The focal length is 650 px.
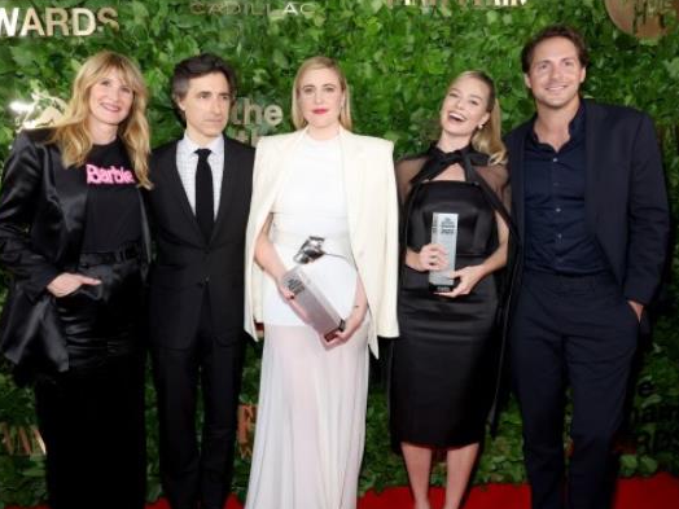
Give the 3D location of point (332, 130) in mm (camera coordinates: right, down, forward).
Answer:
(-31, -548, 2882)

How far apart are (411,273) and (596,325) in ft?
2.68

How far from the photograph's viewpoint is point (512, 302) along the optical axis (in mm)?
2922

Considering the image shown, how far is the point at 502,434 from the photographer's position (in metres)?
3.60

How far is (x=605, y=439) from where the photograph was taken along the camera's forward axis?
284 centimetres

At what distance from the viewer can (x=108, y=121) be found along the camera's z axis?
8.87 feet

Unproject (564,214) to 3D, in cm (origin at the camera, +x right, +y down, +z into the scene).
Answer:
(95, -17, 276)

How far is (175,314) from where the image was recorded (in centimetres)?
287

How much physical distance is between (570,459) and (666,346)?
109 cm

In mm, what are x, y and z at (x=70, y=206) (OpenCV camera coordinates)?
(-1066, -190, 2596)

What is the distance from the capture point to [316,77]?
9.23 feet

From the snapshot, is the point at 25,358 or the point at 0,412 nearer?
the point at 25,358

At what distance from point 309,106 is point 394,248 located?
72 cm

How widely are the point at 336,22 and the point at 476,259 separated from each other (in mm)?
1367

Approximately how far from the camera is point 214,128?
2905 millimetres

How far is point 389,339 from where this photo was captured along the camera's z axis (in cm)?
308

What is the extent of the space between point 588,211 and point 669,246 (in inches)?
16.3

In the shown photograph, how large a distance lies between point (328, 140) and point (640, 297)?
148 centimetres

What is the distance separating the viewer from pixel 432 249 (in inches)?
107

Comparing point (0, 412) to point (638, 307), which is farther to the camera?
point (0, 412)
